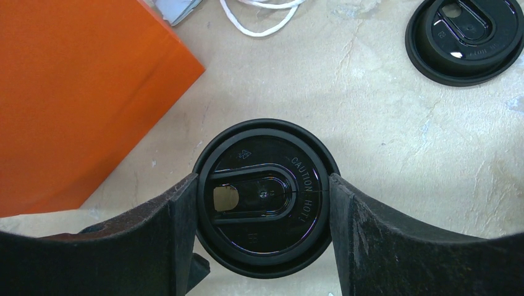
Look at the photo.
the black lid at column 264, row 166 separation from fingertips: 0.9 centimeters
